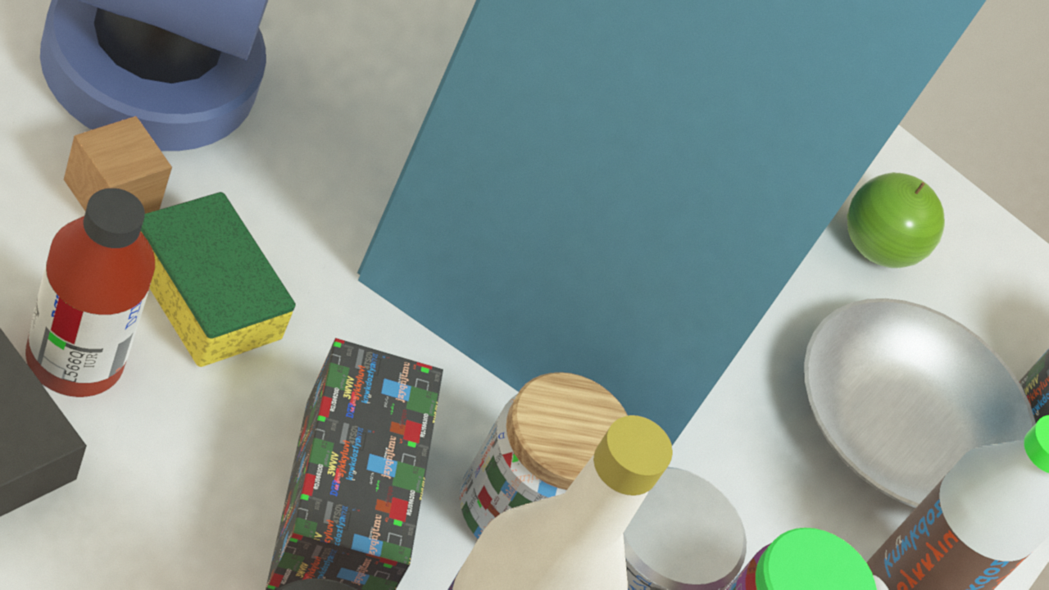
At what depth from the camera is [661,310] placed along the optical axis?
3.816 ft

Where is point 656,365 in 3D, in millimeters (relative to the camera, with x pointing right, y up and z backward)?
(76, -41, -1193)

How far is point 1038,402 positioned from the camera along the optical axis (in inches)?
53.46

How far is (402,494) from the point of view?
43.81 inches

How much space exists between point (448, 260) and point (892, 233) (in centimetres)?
33.7

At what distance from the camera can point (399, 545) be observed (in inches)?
43.04

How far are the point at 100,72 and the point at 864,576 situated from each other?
0.547 m

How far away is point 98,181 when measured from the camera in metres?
1.214

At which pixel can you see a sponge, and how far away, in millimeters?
(215,279), 1198 millimeters

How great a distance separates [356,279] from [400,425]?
0.543 feet

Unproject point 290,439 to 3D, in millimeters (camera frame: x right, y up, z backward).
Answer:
(-135, -83, -1193)

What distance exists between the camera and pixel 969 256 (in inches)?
57.90

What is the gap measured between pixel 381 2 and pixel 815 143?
0.479m

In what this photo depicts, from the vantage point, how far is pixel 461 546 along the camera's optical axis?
3.896 ft

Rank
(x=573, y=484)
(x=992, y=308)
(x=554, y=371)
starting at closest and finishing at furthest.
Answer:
(x=573, y=484), (x=554, y=371), (x=992, y=308)

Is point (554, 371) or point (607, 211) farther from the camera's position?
point (554, 371)

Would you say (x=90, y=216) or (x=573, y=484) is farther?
(x=90, y=216)

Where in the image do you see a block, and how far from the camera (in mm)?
[118,164], 1217 mm

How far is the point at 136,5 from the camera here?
121.2 centimetres
